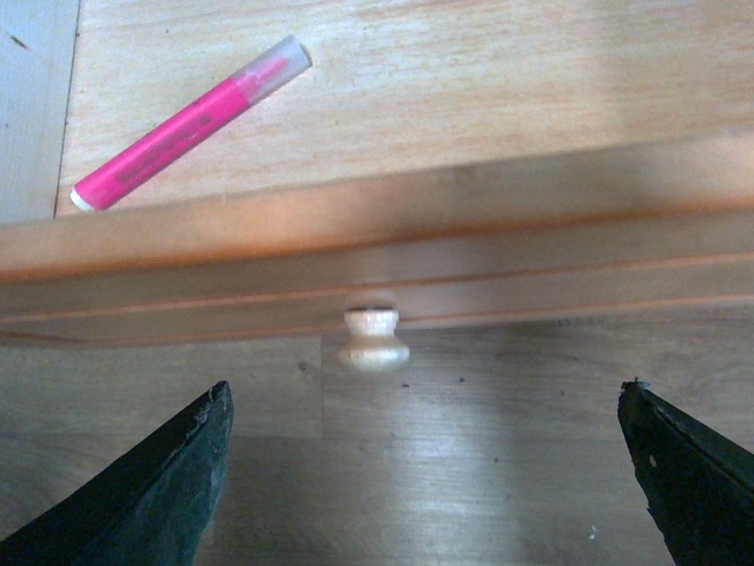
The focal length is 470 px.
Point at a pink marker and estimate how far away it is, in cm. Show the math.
Position in the image: (177, 124)
Endpoints: (77, 206), (303, 48)
Size in pixels = sqrt((303 - 77)**2 + (206 - 48)**2) = 276 px
Actual size ~ 13.4 cm
Depth = focal length * actual size / size in pixels = 470 * 13.4 / 276 = 22.8 cm
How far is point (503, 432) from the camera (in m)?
0.45
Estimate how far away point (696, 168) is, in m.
0.08
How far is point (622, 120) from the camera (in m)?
0.19
